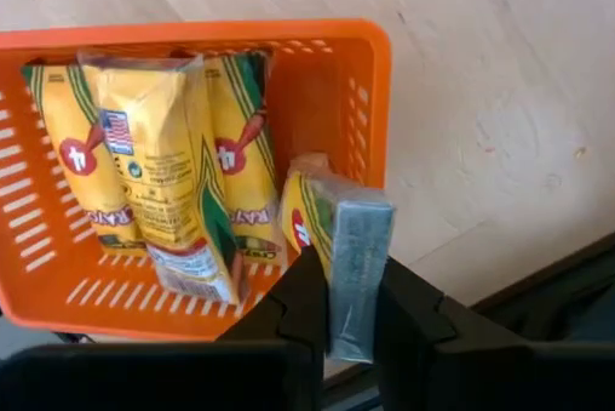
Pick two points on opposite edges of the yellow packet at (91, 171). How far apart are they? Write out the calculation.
Real span ≈ 8.5 cm
Edges: (49, 65), (125, 253)
Span in the image = √((125 - 49)² + (253 - 65)²) = 203 px
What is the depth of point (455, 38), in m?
0.15
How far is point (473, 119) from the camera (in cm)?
16.1
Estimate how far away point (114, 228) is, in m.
0.17
